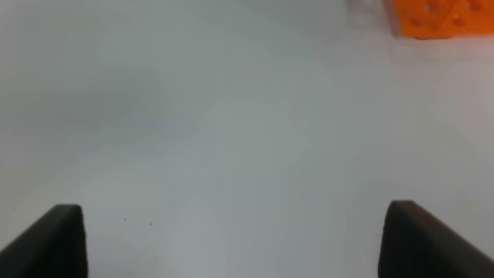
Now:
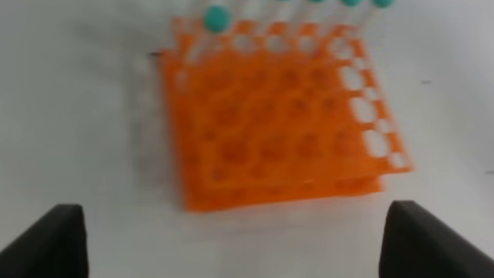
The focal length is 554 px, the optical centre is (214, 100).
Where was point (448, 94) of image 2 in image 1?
out of view
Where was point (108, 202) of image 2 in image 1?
[316, 27]
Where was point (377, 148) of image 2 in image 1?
out of view
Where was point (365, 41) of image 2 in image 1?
out of view
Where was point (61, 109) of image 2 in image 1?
out of view
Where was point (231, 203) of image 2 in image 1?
[450, 30]
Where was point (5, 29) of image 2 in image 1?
out of view
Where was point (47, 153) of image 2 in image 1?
out of view
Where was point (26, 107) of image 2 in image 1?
out of view
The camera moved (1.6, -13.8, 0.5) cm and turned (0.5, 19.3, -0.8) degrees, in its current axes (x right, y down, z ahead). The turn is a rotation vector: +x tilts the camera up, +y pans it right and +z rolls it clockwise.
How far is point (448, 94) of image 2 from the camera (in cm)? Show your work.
Same point in image 1: out of view, so can't triangulate
Estimated depth ≈ 63.3 cm
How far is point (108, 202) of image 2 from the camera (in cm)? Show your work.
Same point in image 1: (316, 27)
Lens distortion: small
Corrected for the turn = (316, 27) rotated by (-0.5, -19.3, 0.8) degrees = (129, 32)
Shift in y = 32 − 202 = -170 px
Pixels from centre = 32 − 100 = -68 px
Depth = (focal length × move down − pixels from centre × move ahead) / shift = (554 × (-13.8) − (-68) × 0.5) / (-170) = (-7645.2 − (-34)) / (-170) = -7611.2 / (-170) = 44.8 cm
